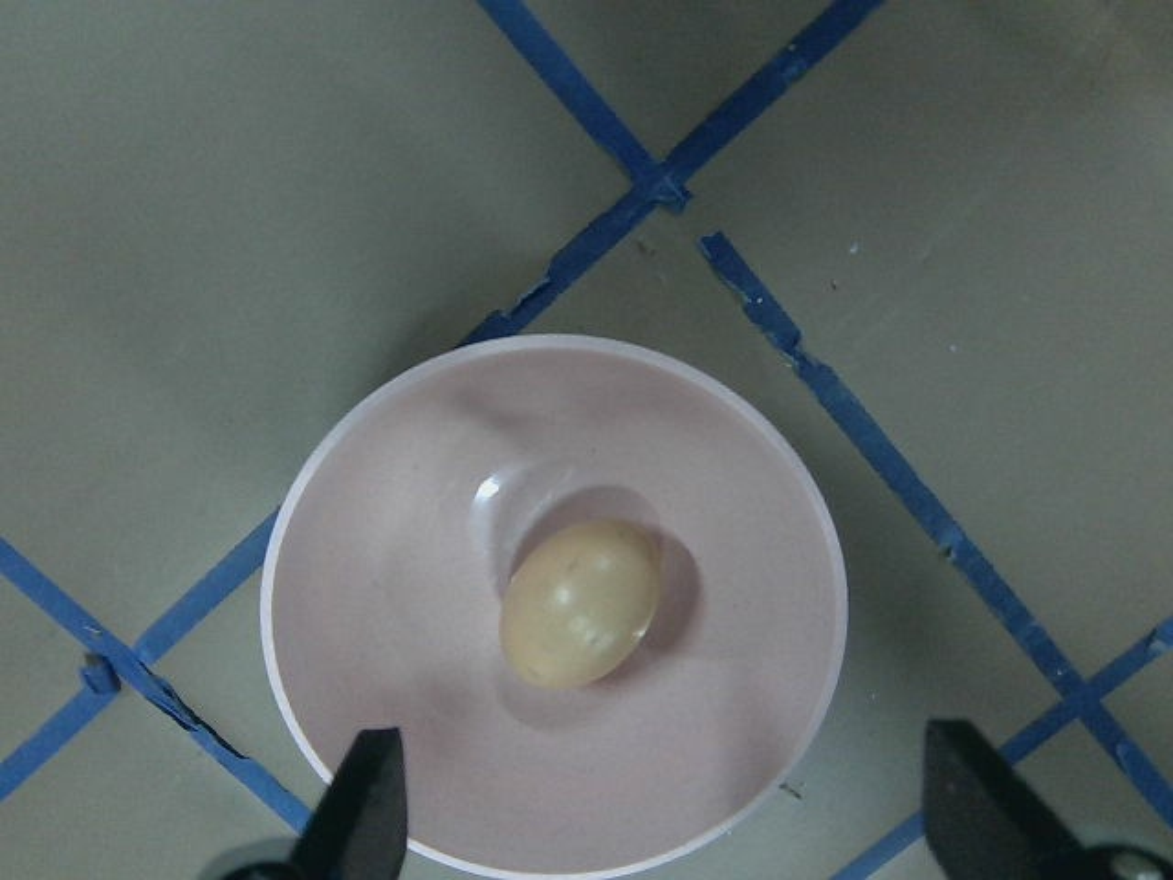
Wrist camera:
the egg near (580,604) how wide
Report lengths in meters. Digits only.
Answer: 0.046
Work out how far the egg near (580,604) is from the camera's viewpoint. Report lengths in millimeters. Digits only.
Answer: 245
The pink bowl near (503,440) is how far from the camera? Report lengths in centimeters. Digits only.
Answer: 26.3
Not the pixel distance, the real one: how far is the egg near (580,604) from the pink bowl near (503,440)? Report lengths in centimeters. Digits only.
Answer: 5.6
